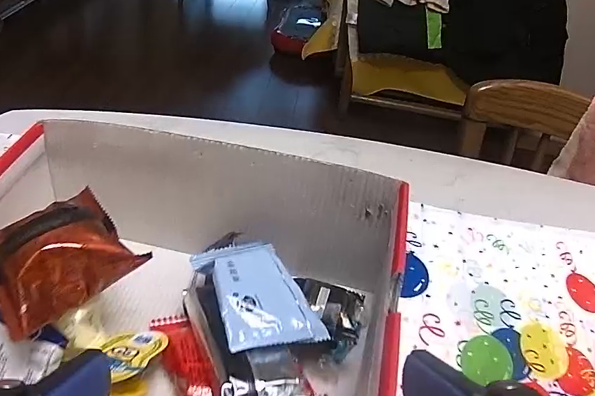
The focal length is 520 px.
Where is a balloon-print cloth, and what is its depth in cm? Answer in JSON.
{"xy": [515, 291], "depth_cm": 40.6}
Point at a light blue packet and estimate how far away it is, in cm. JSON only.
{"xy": [256, 298], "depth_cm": 31.2}
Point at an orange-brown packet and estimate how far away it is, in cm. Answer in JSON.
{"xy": [54, 263], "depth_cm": 28.9}
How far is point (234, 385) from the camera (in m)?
0.272
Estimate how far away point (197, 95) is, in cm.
220.5
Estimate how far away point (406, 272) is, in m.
0.419
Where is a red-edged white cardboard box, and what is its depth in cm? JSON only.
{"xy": [200, 180], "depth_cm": 37.5}
